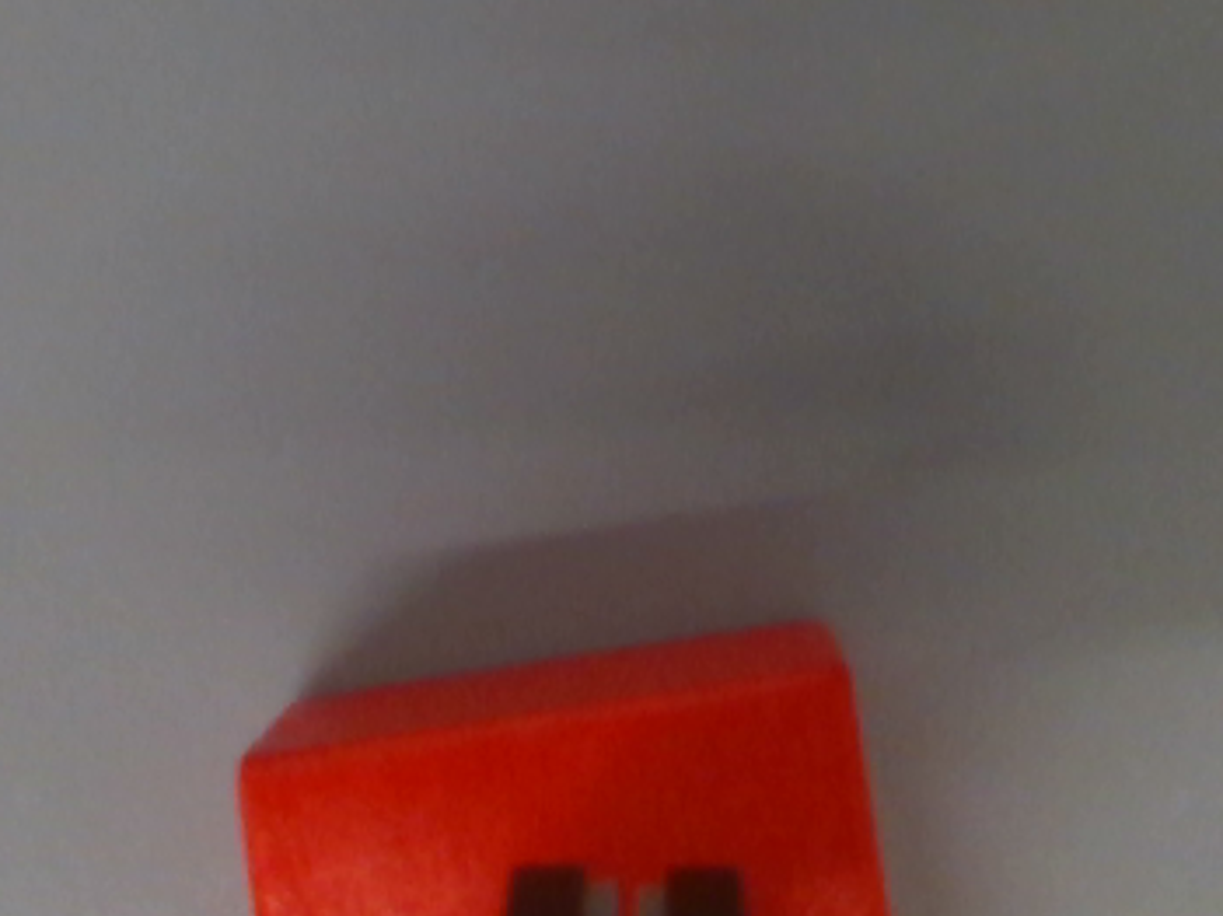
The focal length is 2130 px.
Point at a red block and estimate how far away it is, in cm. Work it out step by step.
Pixel: (637, 767)
Edge pixels: (258, 907), (871, 824)
Apparent size = sqrt((871 - 258)^2 + (907 - 824)^2) = 619 px
Actual size ≈ 4.4 cm
Depth = focal length * actual size / apparent size = 2130 * 4.4 / 619 = 15.1 cm
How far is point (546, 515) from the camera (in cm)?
17.4
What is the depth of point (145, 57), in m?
0.173
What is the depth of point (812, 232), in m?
0.174
